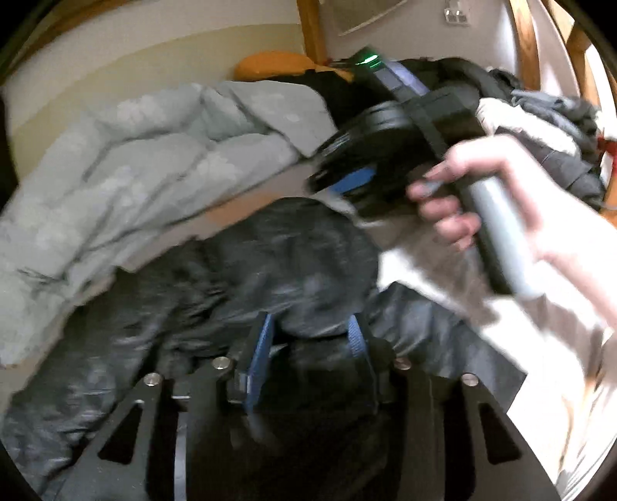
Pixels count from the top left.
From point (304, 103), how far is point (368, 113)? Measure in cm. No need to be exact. 55 centimeters
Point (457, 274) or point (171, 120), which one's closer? Point (457, 274) is closer.
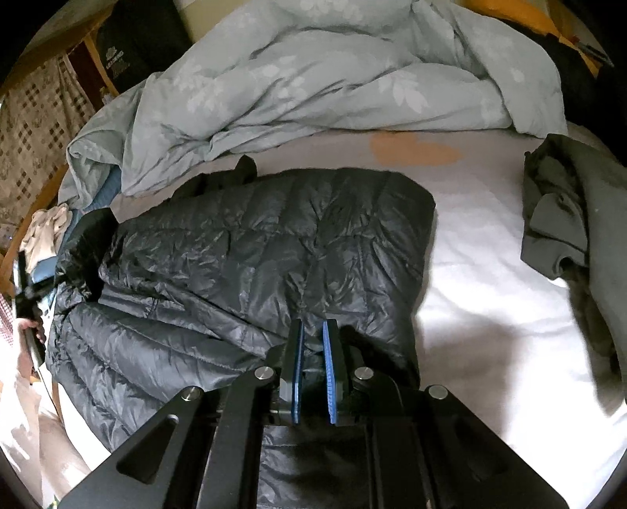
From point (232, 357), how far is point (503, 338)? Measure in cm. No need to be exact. 20 centimeters
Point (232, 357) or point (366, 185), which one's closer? Point (232, 357) is closer.
